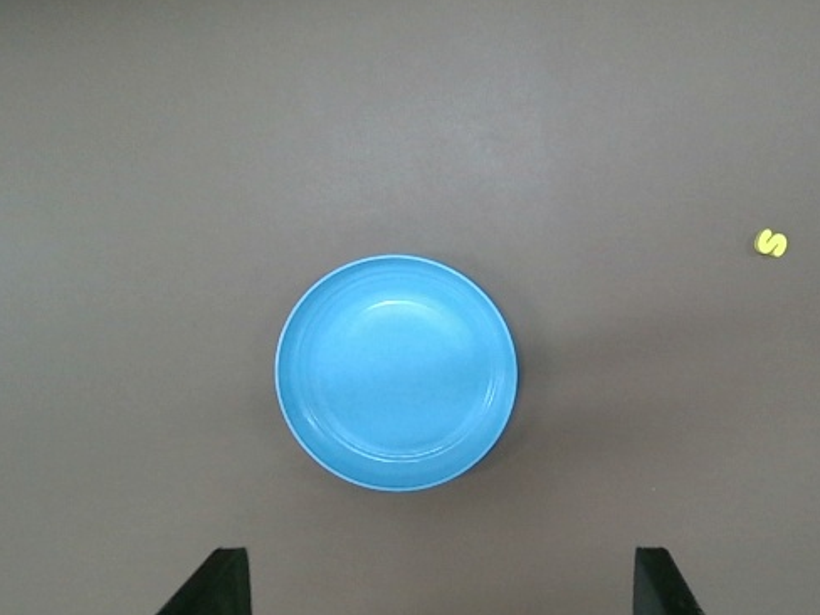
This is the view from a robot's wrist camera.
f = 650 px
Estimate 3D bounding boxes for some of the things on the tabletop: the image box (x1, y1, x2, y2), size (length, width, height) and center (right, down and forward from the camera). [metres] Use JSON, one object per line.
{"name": "blue plate", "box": [276, 255, 518, 491], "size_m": [0.194, 0.191, 0.018], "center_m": [-0.011, 0.055, 0.553]}

